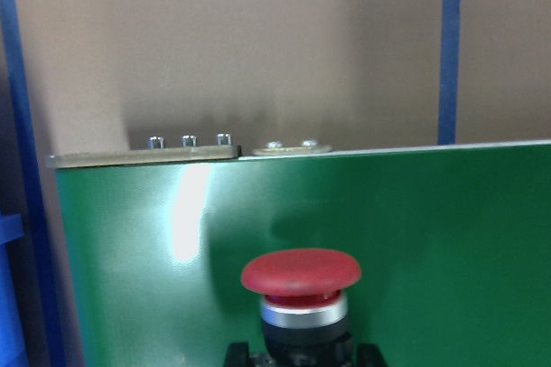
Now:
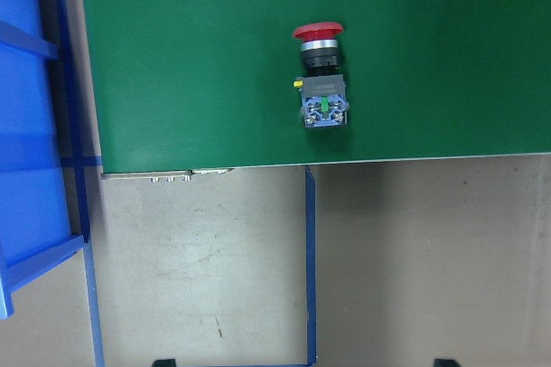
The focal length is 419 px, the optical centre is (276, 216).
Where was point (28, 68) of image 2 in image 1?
out of view
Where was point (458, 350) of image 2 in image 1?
out of view
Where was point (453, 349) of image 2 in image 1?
out of view
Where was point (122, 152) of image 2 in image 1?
out of view
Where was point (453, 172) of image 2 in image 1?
out of view
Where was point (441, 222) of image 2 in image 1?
out of view
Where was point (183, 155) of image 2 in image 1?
out of view
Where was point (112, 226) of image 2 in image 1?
out of view
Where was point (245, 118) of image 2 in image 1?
out of view
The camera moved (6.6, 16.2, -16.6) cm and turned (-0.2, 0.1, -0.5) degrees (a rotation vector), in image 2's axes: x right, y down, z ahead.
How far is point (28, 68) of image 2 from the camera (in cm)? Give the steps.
In image 1: out of view, so can't triangulate
Depth ≈ 37.5 cm
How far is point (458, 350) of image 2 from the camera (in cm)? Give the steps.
In image 1: out of view, so can't triangulate
Depth ≈ 46.7 cm
